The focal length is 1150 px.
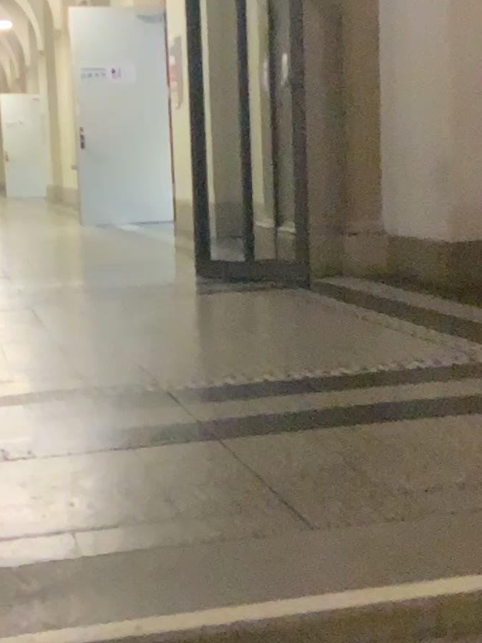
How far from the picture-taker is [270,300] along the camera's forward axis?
4806 mm

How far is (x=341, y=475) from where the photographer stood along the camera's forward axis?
2301 mm

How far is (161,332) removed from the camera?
4093 millimetres

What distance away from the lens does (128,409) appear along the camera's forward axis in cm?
295

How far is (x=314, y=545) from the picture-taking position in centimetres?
189

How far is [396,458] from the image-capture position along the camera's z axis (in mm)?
2405

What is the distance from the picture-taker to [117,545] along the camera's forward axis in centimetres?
192
